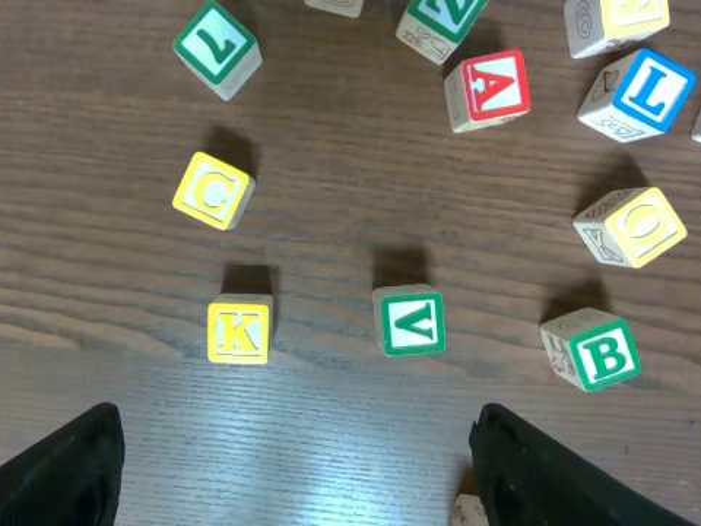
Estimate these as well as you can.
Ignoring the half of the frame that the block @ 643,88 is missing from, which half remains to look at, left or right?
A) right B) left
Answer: A
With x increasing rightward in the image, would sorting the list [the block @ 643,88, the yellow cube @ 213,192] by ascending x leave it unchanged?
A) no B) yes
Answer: A
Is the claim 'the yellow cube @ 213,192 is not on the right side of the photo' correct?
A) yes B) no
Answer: A
